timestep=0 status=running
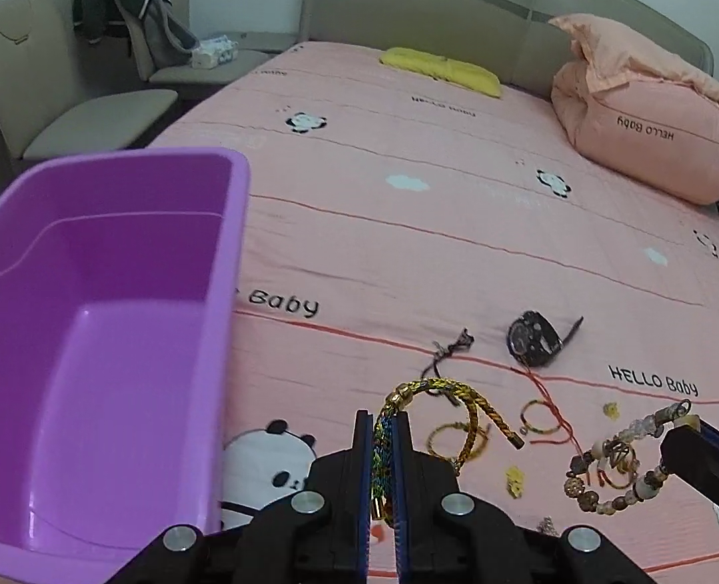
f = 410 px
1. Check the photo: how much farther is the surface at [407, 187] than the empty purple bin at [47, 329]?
~376 mm
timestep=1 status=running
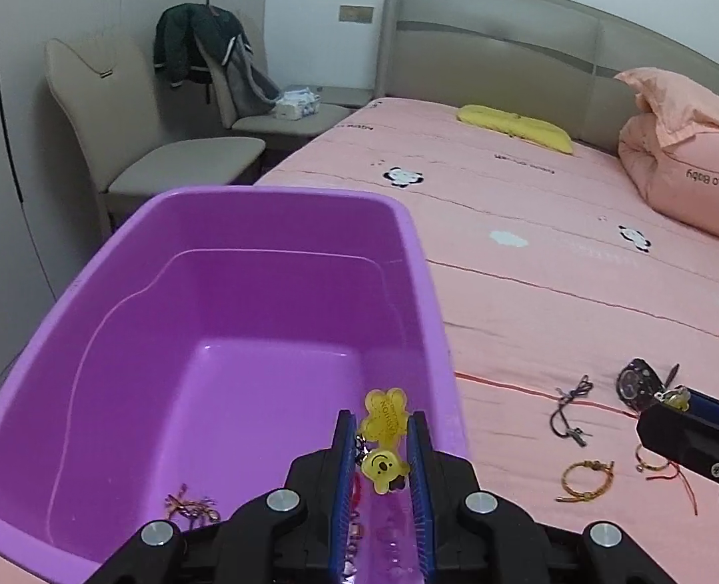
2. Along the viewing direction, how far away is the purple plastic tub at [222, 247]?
~404 mm
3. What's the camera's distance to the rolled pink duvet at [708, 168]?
~830 mm
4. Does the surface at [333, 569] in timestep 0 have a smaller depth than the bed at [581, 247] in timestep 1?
Yes
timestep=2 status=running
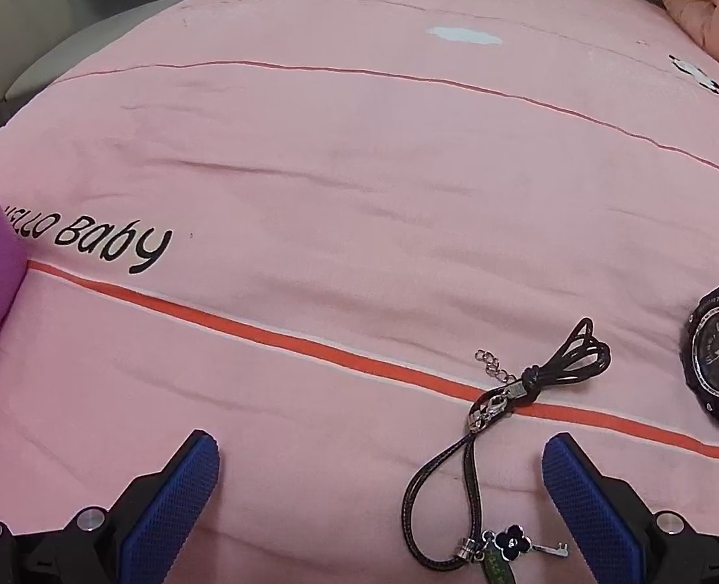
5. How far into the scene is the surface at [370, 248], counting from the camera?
~168 mm
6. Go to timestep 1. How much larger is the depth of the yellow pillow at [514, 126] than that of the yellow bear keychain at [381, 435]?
~1301 mm
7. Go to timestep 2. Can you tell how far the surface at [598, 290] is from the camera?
~157 mm
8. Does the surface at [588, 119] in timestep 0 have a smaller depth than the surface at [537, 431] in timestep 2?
No
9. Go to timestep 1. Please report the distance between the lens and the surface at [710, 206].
~898 mm
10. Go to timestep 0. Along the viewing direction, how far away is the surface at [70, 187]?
~330 mm
